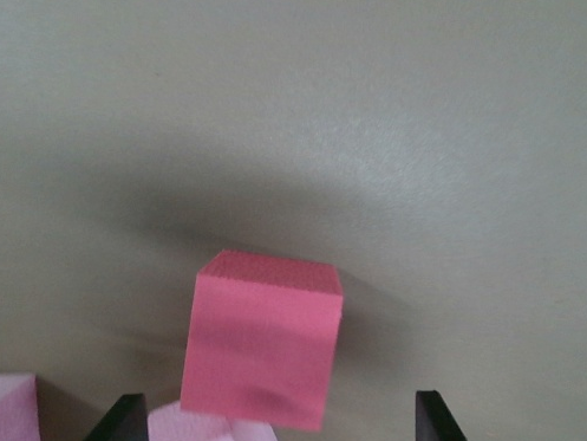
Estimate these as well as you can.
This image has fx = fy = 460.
From where the picture was taken, the deep pink-red foam cube at (x=267, y=338) is about 6.9 inches away.
In this image, the depth of the spot at pixel (x=91, y=66) is roughly 9.1 inches.
The distance between the camera and the spot at pixel (x=272, y=19) comes out to 8.9 inches.
The spot at pixel (x=56, y=312) is at a depth of 9.6 inches.
The image puts the spot at pixel (x=475, y=32) at a depth of 8.8 inches.
The actual distance between the spot at pixel (x=424, y=318) and the spot at pixel (x=91, y=66) is close to 8.4 inches.
From the camera's viewpoint, the farther of the spot at pixel (x=435, y=425) and the spot at pixel (x=71, y=351) is the spot at pixel (x=71, y=351).
The spot at pixel (x=424, y=318) has a depth from the camera of 9.3 inches.
